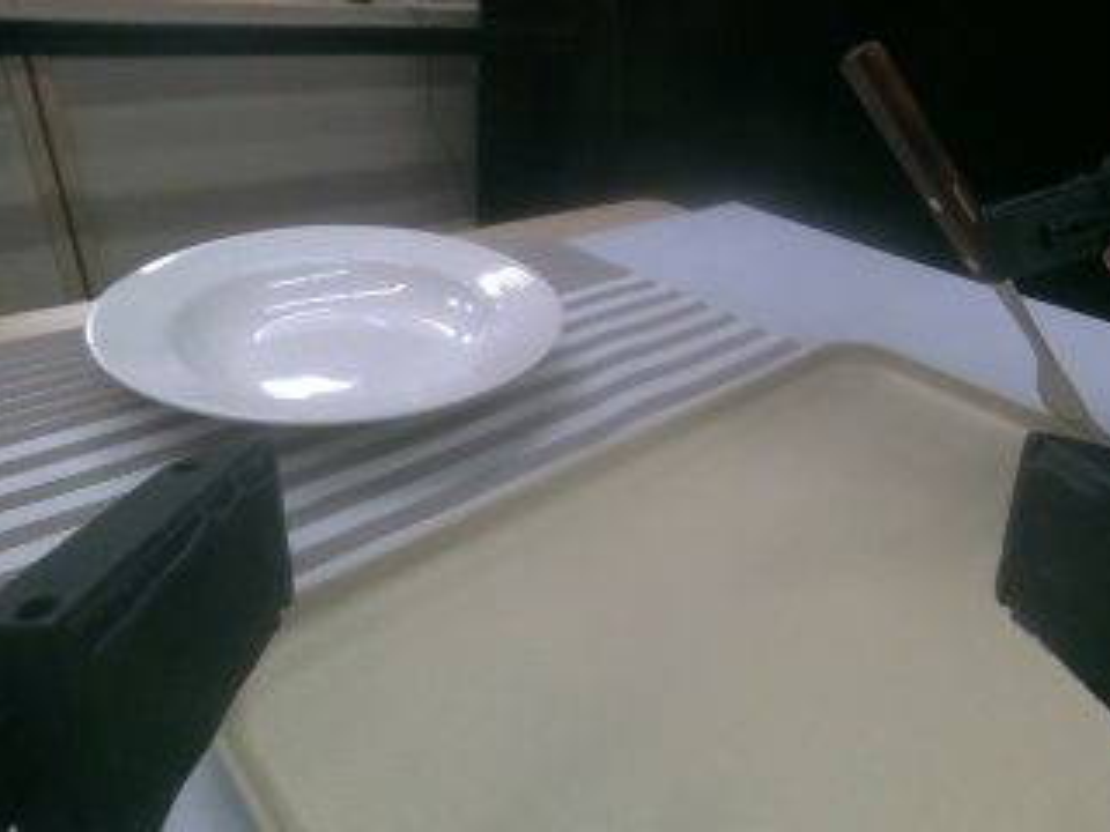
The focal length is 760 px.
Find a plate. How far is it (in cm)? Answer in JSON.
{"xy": [317, 324], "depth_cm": 39.9}
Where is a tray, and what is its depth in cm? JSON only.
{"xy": [702, 643], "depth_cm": 24.2}
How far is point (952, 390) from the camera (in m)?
0.397
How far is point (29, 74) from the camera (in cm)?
118.0
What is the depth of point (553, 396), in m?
0.369
